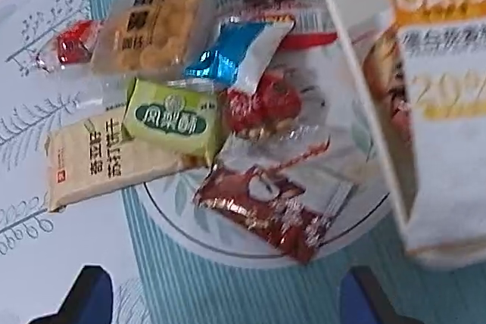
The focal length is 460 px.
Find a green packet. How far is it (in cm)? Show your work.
Pixel: (179, 119)
Edge pixels: (126, 111), (220, 129)
Apparent size = √((220 - 126)² + (129 - 111)²) = 96 px
Physical size ≈ 6.2 cm
Depth = focal length × physical size / apparent size = 460 × 6.2 / 96 = 29.7 cm
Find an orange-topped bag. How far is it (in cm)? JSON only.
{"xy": [474, 166], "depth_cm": 14.6}
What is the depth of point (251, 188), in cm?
27.2
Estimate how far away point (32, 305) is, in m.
0.311
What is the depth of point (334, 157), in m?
0.277
